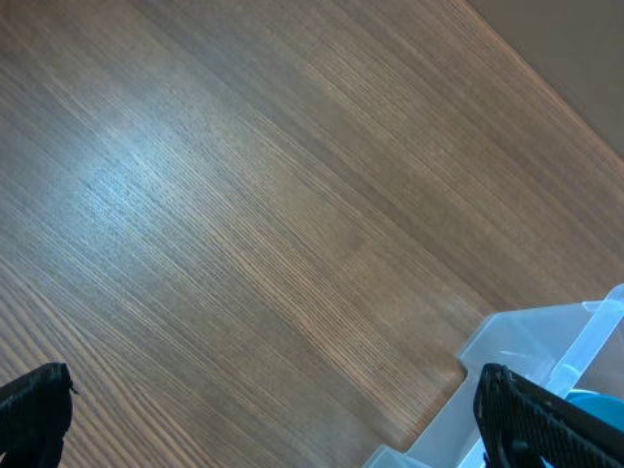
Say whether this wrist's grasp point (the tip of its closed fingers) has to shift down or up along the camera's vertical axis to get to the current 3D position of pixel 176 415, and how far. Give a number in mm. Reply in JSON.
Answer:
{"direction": "down", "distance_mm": 109}

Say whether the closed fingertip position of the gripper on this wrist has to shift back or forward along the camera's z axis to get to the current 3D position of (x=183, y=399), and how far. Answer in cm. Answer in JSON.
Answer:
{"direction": "forward", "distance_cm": 23.2}

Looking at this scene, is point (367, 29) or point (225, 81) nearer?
point (225, 81)

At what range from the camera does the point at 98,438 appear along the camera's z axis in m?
0.306

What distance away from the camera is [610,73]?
50.3cm

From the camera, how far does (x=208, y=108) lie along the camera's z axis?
0.371 m

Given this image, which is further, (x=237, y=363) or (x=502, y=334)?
(x=502, y=334)

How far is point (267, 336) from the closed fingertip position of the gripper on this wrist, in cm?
26.5

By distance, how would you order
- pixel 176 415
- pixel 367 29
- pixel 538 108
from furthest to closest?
pixel 538 108, pixel 367 29, pixel 176 415

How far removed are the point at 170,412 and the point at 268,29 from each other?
0.352 meters

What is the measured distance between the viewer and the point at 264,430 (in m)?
0.340

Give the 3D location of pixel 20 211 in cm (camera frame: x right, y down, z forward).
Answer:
(-23.2, -1.8, 31.6)

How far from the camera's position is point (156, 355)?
327 mm

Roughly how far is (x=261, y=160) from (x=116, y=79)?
14.4cm

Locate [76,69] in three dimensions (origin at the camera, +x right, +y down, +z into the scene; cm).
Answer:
(-20.3, -14.2, 34.5)

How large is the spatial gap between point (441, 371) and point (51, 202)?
1.196 feet

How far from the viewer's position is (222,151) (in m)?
0.368

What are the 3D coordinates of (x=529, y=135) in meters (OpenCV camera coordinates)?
(0.227, -0.103, 0.460)

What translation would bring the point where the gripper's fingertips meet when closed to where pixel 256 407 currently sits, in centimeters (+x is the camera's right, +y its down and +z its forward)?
(-3.6, 10.8, 24.6)

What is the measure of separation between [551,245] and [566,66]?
0.205 m

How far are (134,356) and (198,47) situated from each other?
0.276m

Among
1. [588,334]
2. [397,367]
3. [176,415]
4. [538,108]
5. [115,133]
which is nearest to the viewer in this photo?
[588,334]

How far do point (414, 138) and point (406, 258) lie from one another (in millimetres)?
119

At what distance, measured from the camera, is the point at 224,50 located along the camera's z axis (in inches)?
15.15

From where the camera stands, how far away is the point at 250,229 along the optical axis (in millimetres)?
363

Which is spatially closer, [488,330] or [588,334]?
[588,334]

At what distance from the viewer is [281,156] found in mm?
382
